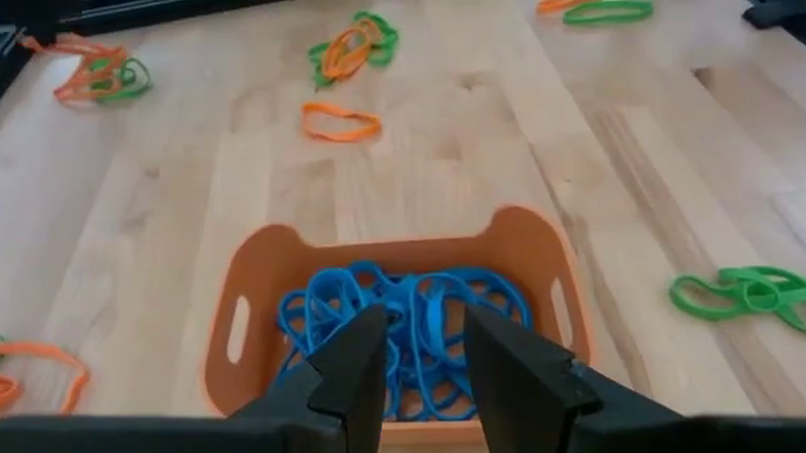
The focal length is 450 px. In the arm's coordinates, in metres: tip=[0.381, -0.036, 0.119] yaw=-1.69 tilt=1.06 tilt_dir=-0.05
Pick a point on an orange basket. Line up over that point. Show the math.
Orange basket: pixel (523, 248)
Where the gripper would land: (438, 425)
Gap right in the image ≈ 0.048 m
Gap up in the image ≈ 0.089 m
Image right, in the arm's axes = (cos(yaw), sin(yaw)) = (cos(-1.69), sin(-1.69)) = (-0.119, -0.993)
Image up, in the arm's axes = (-sin(yaw), cos(yaw)) = (0.993, -0.119)
Move = gap right * image right + gap up * image up = 0.048 * (-0.119, -0.993) + 0.089 * (0.993, -0.119) = (0.083, -0.058) m
Target = tip + move = (0.381, -0.036) + (0.083, -0.058) = (0.464, -0.094) m
Distance to move = sqrt(0.083^2 + (-0.058)^2) = 0.101 m
Lined up before moving (within 0.02 m)? 0.101 >= 0.02, so no
